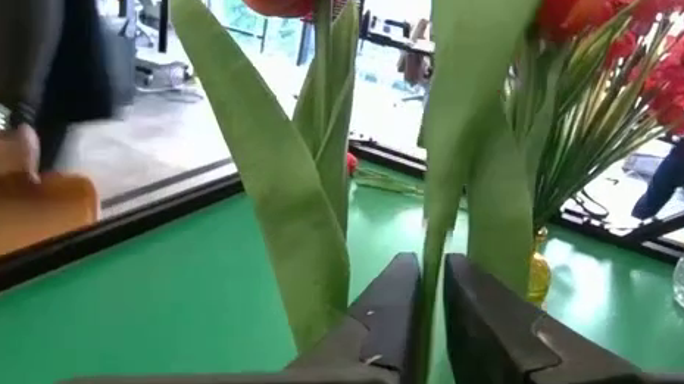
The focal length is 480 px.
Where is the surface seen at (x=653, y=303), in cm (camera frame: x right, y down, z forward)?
(38.5, 13.8, 55.0)

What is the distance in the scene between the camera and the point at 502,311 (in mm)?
73

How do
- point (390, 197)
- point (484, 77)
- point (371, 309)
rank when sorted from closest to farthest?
point (371, 309) < point (484, 77) < point (390, 197)

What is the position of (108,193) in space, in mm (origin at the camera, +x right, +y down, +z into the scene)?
(-1094, 7, 2347)

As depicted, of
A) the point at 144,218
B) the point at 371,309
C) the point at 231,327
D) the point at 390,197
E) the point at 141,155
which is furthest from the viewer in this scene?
the point at 141,155

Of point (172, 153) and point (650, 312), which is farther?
point (172, 153)

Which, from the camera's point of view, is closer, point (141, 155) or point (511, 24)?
point (511, 24)

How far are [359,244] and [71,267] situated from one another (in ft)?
0.93

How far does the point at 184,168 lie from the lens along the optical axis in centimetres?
279.2

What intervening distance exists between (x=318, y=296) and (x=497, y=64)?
66 mm

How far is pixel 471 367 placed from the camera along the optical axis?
0.254 ft

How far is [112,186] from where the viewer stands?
95.25 inches

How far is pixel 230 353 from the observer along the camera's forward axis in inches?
14.35

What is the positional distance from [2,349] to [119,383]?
1.225 ft

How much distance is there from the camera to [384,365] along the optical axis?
0.06 meters

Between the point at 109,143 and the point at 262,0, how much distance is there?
3.09m

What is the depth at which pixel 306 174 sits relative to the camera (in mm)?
109

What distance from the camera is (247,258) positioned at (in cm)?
48.8

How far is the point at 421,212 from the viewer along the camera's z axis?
679mm

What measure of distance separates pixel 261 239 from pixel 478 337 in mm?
467

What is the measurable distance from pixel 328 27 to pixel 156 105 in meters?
3.95

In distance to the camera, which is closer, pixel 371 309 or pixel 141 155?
pixel 371 309

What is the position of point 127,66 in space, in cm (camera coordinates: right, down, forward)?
(-151.0, -88.6, 351.7)
